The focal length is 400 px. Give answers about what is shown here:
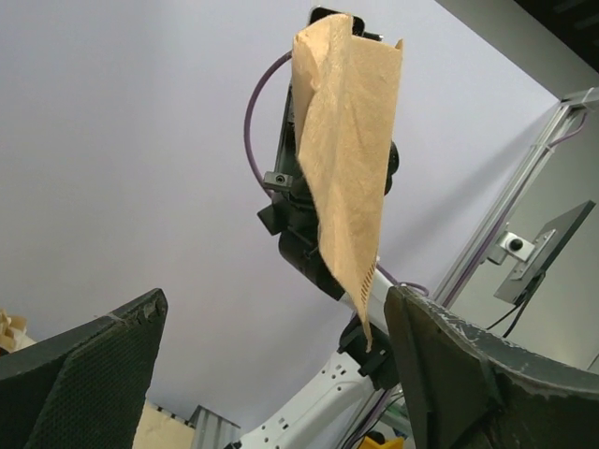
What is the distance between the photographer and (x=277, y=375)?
817 mm

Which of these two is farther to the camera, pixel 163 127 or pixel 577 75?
pixel 577 75

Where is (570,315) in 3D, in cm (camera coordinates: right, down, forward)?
(188.4, 63.4, 273.9)

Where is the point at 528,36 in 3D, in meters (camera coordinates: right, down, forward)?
(1.551, -1.270, 2.690)

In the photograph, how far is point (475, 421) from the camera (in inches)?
3.33

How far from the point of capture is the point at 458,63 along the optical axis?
0.773m

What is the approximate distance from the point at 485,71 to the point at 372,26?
239mm

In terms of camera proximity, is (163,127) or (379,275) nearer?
(379,275)

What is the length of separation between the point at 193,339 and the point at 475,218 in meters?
0.620

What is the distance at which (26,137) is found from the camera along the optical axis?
71.9cm

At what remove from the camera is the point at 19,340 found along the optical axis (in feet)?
1.692

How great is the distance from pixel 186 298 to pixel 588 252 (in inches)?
114.78

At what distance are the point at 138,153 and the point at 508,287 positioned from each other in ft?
2.457

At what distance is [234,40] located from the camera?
0.725 m

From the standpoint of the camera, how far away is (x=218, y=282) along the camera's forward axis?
30.73 inches

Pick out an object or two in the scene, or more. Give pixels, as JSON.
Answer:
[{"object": "filter", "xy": [345, 168]}]

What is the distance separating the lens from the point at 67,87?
0.713 meters

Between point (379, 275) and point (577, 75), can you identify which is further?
point (577, 75)
